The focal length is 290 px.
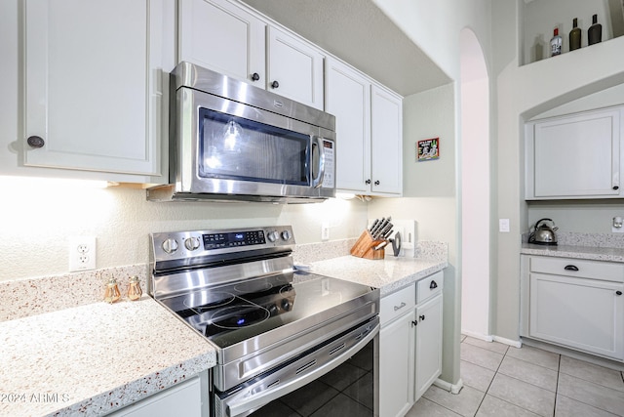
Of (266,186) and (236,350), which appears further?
(266,186)

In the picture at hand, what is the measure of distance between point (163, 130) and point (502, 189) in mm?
2890

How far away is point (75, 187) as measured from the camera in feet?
3.54

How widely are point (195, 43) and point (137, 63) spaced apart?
238mm

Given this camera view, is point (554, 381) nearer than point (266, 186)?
No

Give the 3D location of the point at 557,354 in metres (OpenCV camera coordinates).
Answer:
(2.11, 1.26, 2.51)

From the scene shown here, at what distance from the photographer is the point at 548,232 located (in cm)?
279

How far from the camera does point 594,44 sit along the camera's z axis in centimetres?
239

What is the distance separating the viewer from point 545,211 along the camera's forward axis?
3.00 meters

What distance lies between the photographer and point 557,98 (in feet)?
8.25

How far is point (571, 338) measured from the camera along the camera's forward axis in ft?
7.89

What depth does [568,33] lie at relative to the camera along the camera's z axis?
2816 millimetres

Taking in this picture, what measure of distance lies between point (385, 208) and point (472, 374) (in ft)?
4.67

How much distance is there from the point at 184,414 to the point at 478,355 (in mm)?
2609

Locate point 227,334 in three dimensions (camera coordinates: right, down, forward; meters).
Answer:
(-0.25, 0.37, 0.85)

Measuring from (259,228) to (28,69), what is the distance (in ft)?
3.40

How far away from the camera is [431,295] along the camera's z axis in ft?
6.11

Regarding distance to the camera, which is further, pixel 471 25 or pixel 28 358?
pixel 471 25

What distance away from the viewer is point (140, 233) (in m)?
1.22

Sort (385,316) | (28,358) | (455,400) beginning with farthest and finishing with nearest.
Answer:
(455,400) → (385,316) → (28,358)

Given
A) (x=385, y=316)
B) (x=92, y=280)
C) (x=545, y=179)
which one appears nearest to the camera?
(x=92, y=280)

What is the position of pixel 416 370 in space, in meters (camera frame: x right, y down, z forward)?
(0.62, 0.95, 1.71)

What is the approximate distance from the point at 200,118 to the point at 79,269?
0.71m
